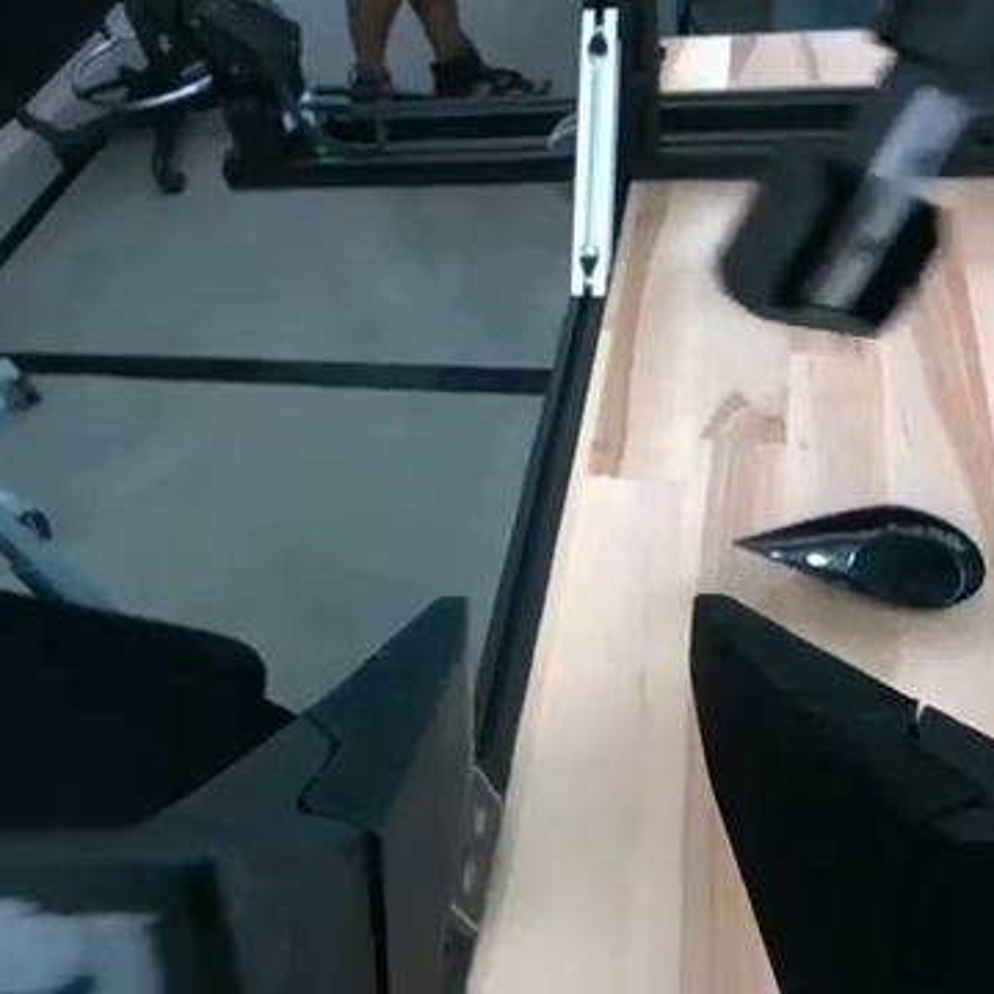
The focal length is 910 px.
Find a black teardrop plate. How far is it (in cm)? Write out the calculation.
Location: (893, 553)
Endpoints: (785, 527), (983, 577)
Apparent span = √((983 - 785)² + (577 - 527)²) = 204 px
True span ≈ 7.7 cm
Depth = focal length × true span / apparent span = 910 × 7.7 / 204 = 34.3 cm
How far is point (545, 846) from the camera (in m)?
0.312
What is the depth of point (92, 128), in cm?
231.3
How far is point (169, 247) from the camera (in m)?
2.050
